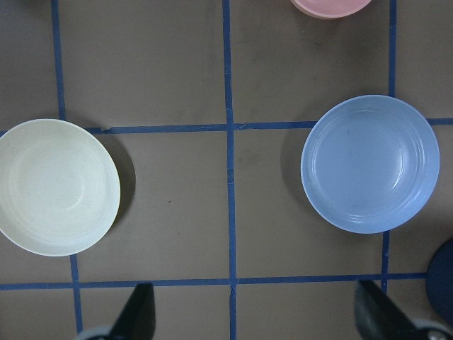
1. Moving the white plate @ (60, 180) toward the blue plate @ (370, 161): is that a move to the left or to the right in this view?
Right
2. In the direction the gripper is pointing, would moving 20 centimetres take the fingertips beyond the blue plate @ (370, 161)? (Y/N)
N
